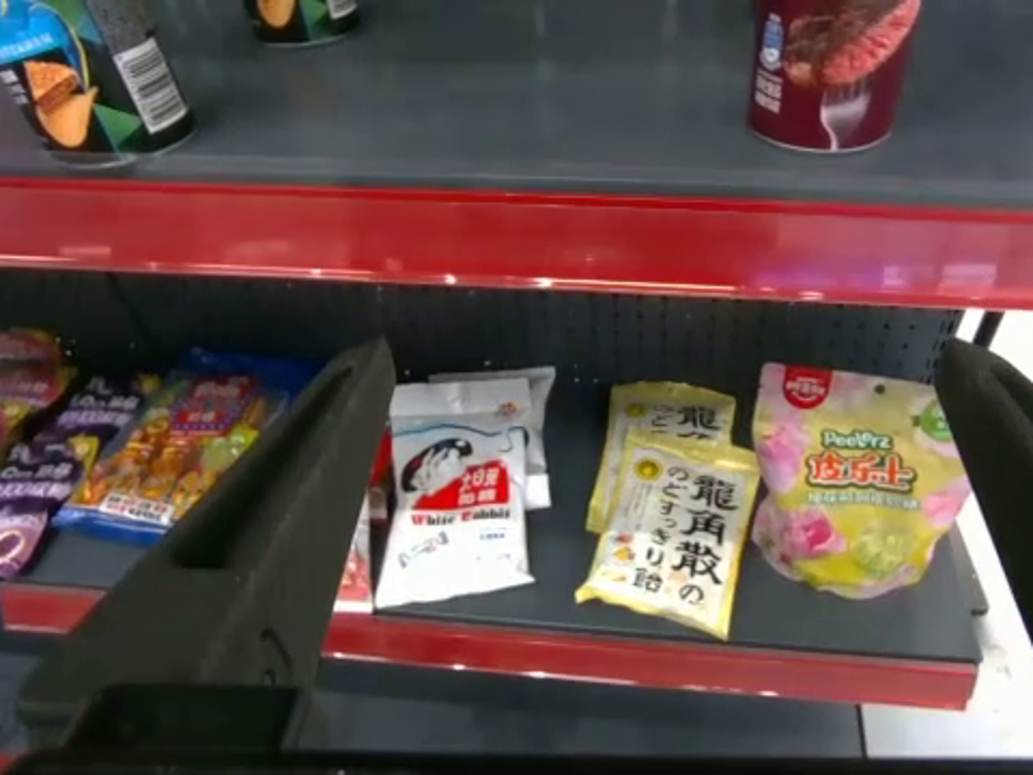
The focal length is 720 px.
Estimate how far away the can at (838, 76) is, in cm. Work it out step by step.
Actual size ≈ 5.9 cm
Endpoints: (754, 76), (902, 76)
Size in the image = 902 − 754 = 148 px
Depth = focal length × actual size / size in the image = 720 × 5.9 / 148 = 28.7 cm
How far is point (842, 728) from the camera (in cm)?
94.4
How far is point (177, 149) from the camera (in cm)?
32.1
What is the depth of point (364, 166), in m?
0.30
